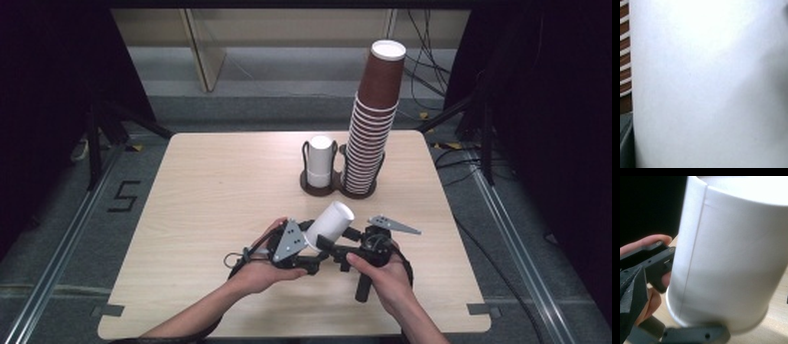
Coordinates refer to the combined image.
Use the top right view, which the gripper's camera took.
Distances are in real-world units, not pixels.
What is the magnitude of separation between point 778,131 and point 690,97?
2.2cm

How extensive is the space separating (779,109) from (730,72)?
0.047 ft

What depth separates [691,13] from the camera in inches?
2.75

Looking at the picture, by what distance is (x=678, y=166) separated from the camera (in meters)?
0.066

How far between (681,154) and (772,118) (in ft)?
0.076

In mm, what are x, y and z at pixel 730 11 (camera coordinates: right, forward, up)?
(6, 70, 17)

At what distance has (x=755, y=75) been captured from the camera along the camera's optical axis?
0.220 feet

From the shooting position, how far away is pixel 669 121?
0.227ft

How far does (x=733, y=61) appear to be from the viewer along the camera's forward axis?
0.221 feet

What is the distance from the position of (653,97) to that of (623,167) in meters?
0.019

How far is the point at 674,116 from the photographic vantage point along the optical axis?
6.9 centimetres

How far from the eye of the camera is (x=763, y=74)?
68 mm

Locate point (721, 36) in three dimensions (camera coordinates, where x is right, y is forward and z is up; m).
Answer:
(0.004, 0.068, 0.011)

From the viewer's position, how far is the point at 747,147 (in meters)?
0.063

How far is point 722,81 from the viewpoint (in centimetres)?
6.6

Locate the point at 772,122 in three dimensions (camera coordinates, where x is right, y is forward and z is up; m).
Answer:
(0.016, 0.065, -0.009)
